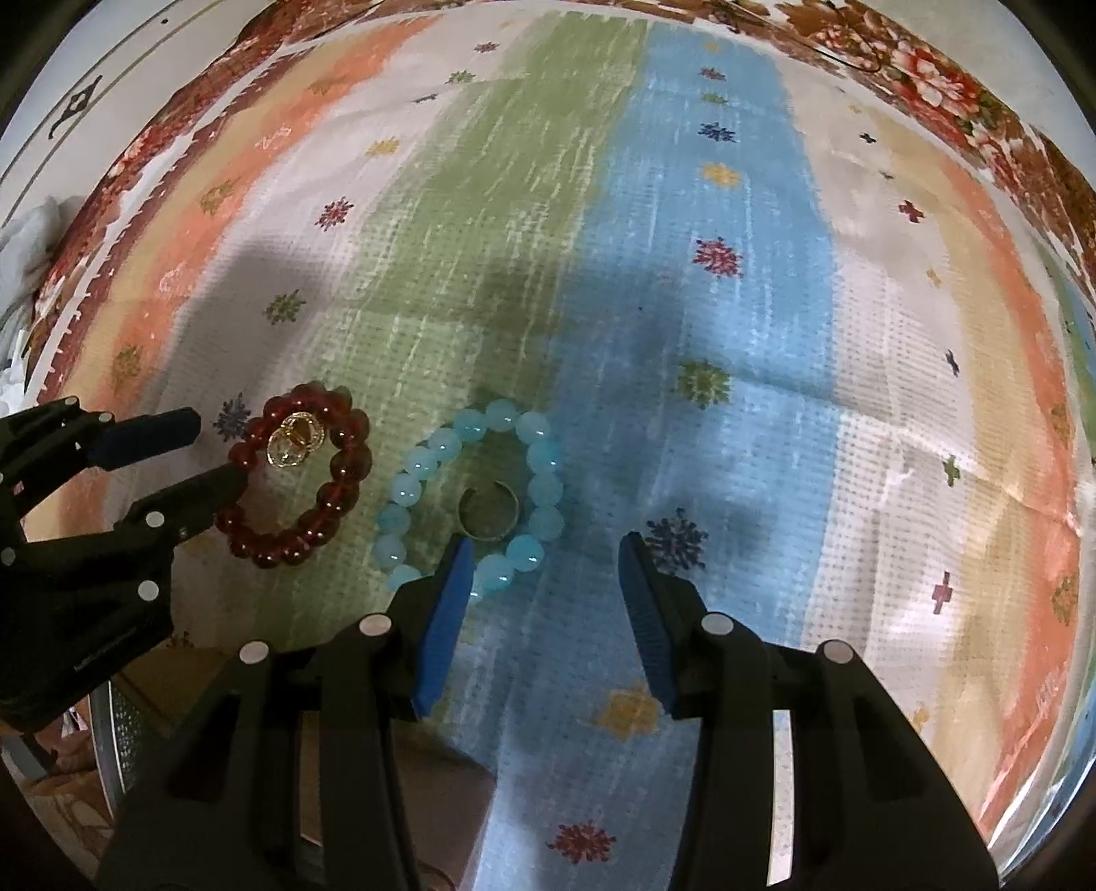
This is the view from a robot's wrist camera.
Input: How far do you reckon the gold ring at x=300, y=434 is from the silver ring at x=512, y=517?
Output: around 3.6 in
